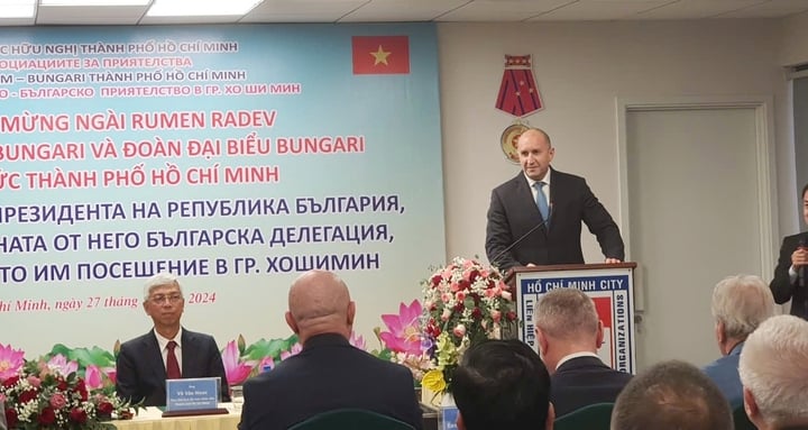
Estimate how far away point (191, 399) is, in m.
5.449
